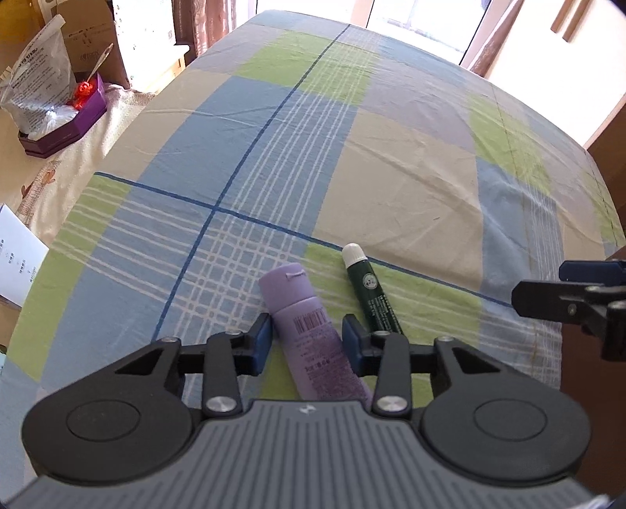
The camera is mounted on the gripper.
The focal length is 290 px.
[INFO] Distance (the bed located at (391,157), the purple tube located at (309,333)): 18.8 cm
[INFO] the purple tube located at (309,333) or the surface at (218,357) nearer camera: the surface at (218,357)
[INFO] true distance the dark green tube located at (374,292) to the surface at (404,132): 18.8 cm
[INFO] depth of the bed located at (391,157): 25.6 cm
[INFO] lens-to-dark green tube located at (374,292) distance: 18.2 cm
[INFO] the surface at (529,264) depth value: 22.9 cm
